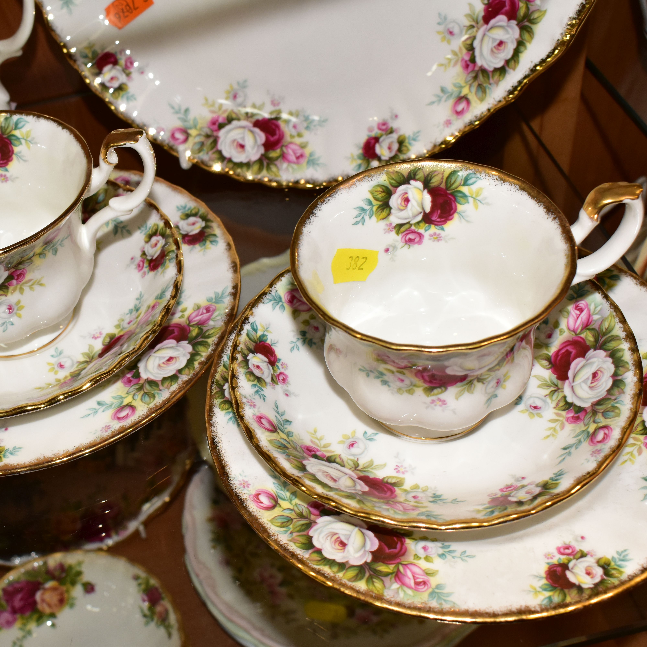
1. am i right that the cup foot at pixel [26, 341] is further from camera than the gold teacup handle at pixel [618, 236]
yes
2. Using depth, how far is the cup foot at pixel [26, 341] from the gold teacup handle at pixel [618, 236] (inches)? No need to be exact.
9 in
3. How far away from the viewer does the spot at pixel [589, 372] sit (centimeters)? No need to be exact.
36 cm
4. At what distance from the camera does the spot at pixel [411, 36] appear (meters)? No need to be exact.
0.45 m
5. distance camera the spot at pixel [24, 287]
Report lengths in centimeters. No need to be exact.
40 cm
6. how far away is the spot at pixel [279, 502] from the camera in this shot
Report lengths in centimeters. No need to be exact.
35 cm
